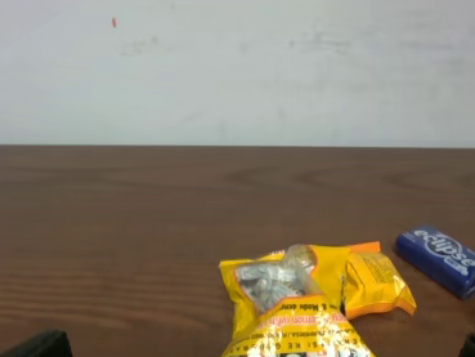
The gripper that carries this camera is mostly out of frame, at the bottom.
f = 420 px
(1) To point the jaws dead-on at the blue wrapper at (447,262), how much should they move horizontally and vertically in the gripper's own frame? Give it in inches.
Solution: 6.1 right, 4.8 down
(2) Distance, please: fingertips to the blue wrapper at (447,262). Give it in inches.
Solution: 11.7
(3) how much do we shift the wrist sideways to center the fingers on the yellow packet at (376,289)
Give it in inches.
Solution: 3.4 right
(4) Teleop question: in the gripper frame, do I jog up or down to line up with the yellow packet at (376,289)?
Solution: down
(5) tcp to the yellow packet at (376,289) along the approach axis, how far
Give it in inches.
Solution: 7.2
